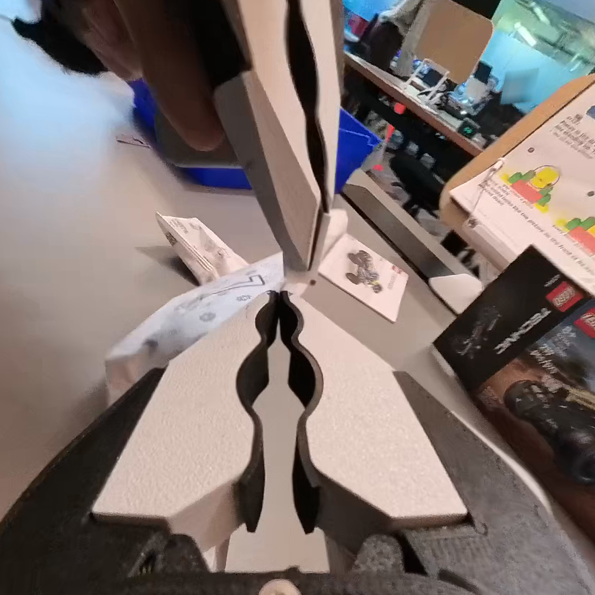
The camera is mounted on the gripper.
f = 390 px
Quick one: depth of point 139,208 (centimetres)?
The depth is 37.4 centimetres.
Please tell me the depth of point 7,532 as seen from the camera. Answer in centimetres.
5.6 centimetres or so.
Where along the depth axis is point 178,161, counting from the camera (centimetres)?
About 14.9 centimetres from the camera.
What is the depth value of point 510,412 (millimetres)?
Somewhere near 371 millimetres.
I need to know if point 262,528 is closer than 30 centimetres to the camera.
yes
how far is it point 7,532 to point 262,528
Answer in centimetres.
Estimated: 17.5 centimetres.
